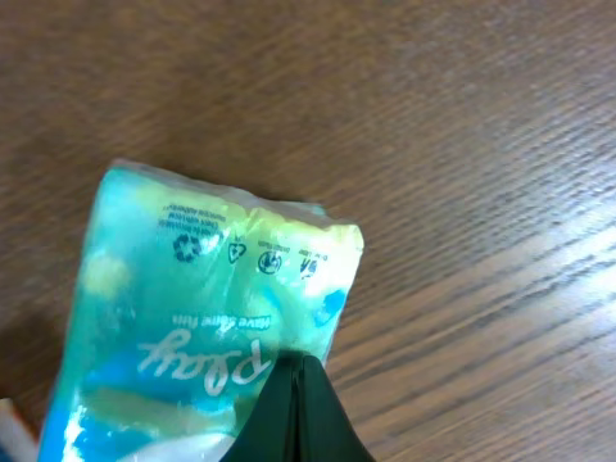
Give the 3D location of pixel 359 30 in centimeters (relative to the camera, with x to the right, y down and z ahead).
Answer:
(1.2, -4.8, 10.0)

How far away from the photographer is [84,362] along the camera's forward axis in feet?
0.263

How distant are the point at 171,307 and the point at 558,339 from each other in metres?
0.105

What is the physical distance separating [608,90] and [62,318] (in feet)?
0.500

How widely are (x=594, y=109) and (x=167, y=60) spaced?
0.107 m

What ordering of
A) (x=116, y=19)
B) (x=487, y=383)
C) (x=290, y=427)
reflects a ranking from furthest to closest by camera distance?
(x=487, y=383) → (x=116, y=19) → (x=290, y=427)

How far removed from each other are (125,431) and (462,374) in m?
0.087

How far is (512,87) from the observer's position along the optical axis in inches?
4.10

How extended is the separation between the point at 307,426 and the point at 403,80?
8.1 cm

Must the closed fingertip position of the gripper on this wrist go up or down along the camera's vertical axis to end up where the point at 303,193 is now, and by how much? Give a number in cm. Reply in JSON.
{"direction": "up", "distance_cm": 4.3}

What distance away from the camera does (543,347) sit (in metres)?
0.117

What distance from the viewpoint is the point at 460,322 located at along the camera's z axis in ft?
0.374

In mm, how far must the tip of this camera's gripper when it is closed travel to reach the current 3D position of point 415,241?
46

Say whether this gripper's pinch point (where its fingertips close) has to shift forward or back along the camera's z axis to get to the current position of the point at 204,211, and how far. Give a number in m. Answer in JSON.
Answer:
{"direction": "back", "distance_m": 0.017}

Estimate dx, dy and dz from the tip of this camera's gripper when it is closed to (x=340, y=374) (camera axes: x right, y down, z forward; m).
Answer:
(0.012, 0.005, 0.019)

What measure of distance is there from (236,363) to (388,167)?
0.059m

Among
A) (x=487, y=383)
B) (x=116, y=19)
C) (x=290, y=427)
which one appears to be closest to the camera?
(x=290, y=427)

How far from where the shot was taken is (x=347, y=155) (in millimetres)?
105

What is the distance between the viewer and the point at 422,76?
10.2cm

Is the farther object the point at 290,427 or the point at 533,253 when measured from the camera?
the point at 533,253

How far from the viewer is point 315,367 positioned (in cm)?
8.5

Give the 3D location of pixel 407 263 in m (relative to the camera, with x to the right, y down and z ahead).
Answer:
(0.026, 0.009, 0.110)

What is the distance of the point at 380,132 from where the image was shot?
0.342 feet

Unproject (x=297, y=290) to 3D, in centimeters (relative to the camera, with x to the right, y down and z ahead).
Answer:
(-0.2, 1.2, 8.7)

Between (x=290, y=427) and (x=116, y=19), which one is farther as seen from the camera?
(x=116, y=19)

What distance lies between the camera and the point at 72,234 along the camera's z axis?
104 millimetres
